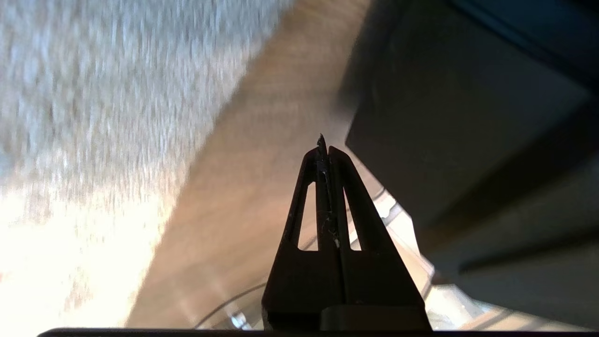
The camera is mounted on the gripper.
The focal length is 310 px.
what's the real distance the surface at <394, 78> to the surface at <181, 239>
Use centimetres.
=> about 24.8 cm
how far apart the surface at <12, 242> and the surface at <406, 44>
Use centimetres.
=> about 27.3 cm
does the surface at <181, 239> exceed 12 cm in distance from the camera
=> yes
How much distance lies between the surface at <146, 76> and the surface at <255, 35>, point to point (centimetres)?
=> about 7.2 cm
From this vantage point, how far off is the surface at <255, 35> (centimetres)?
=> about 18.8 cm
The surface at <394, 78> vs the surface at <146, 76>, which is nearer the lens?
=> the surface at <146, 76>
